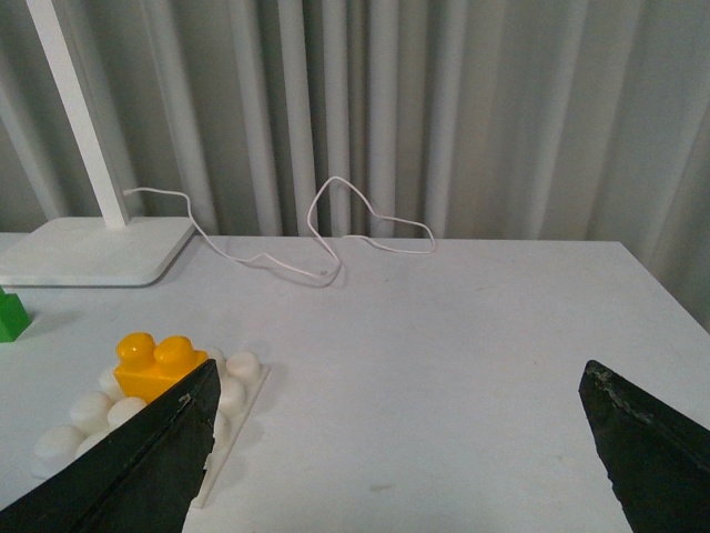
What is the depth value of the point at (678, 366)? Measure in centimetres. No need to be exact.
~38 cm
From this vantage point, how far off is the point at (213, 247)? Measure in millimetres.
~569 mm
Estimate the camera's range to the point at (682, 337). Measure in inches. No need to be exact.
~16 in
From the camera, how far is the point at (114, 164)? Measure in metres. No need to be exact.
~0.58 m
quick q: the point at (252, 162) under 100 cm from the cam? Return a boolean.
true
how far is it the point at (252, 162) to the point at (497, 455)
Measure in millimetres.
~458 mm
